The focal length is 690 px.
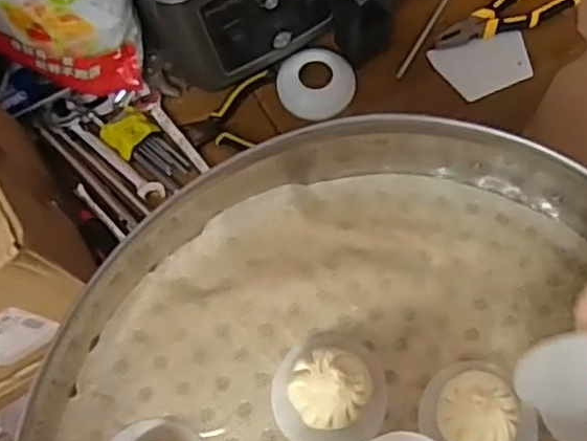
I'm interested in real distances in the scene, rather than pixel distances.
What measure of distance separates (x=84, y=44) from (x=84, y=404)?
396 mm

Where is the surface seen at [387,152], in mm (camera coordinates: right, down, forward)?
(84, -60, 602)

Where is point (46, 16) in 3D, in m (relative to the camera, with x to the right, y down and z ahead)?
(-0.251, -0.209, 0.715)

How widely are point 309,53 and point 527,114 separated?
0.280m

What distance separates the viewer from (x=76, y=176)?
813 mm

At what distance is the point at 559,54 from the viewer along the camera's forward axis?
2.708 ft

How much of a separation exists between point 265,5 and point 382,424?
44.2cm

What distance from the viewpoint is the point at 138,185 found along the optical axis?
31.98 inches

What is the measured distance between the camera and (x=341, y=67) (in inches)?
31.95

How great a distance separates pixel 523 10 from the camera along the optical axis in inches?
32.76

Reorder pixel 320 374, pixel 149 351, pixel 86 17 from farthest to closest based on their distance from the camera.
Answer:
pixel 86 17, pixel 149 351, pixel 320 374

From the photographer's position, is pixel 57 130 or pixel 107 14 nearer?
pixel 107 14

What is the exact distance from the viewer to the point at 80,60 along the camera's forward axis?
2.495ft

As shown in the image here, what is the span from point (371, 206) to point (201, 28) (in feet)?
0.945

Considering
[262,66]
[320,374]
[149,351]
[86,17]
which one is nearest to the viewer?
[320,374]

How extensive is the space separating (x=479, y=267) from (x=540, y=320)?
64 mm

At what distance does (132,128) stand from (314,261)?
34.8 centimetres

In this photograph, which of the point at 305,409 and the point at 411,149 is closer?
the point at 305,409

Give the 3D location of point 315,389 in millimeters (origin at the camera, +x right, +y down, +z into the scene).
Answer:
(17, 123, 504)

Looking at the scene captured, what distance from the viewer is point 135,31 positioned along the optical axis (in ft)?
2.511

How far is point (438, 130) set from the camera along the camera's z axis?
0.508 meters

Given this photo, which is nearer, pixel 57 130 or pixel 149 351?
pixel 149 351

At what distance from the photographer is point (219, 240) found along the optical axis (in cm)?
57.8
